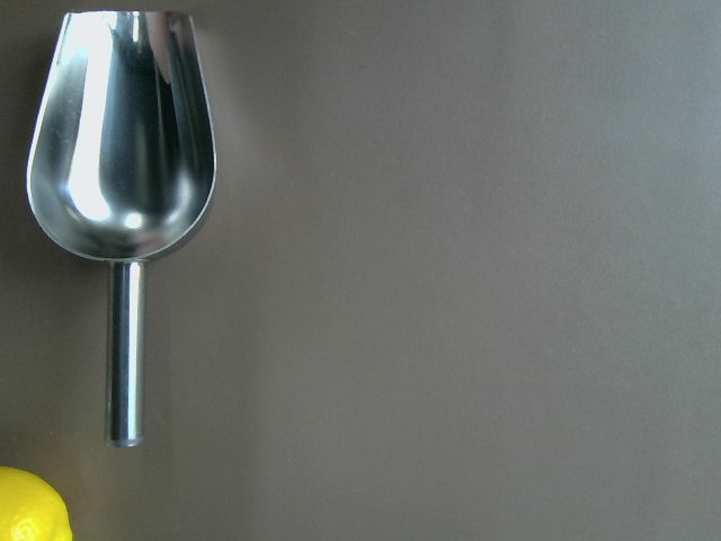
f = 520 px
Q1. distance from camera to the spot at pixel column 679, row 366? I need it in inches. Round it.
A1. Approx. 13 inches

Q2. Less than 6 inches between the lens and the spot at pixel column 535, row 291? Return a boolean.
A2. False

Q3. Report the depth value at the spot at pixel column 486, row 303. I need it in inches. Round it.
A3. Approx. 13 inches

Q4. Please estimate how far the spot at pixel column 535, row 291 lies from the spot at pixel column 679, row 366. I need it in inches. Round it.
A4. Approx. 4 inches

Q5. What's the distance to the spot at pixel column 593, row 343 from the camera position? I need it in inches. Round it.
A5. Approx. 13 inches

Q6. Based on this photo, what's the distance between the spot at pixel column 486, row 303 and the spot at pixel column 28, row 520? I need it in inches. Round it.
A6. Approx. 11 inches

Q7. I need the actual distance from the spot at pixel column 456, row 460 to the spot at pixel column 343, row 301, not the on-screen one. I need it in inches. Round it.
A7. Approx. 5 inches

